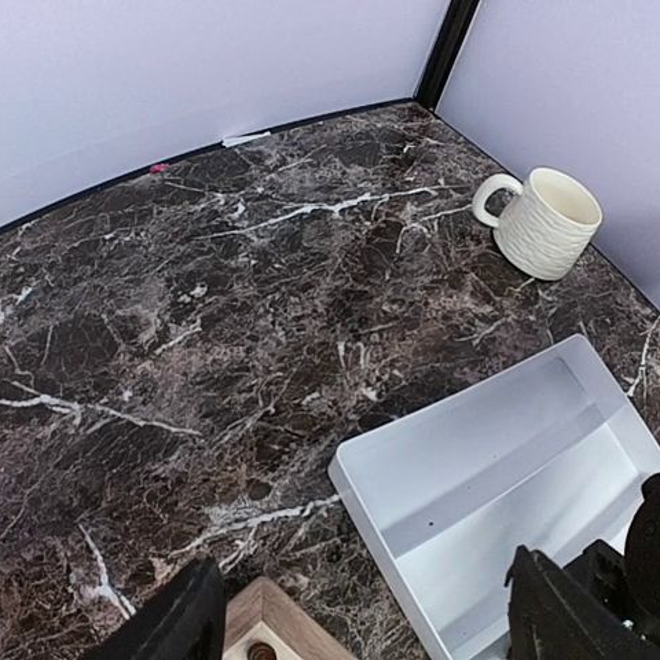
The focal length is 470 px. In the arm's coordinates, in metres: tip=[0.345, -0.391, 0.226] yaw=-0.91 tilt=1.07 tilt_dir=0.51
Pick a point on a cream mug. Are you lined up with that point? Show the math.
Cream mug: at (553, 216)
Spot straight below the gripper: (285, 613)
Offset right in the picture ≈ 0.227 m
Offset up in the picture ≈ 0.329 m
Picture right, in the arm's axes = (cos(yaw), sin(yaw)) = (cos(-0.91), sin(-0.91)) = (0.614, -0.790)
Picture up, in the arm's axes = (-sin(yaw), cos(yaw)) = (0.790, 0.614)
Move = offset right · picture right + offset up · picture up = 0.227 · (0.614, -0.790) + 0.329 · (0.790, 0.614) = (0.399, 0.023) m
New position = tip + move = (0.345, -0.391) + (0.399, 0.023) = (0.744, -0.368) m
Length of the move = √(0.399² + 0.023²) = 0.400 m
Lined up (within 0.02 m)? 0.400 ≥ 0.02, so no
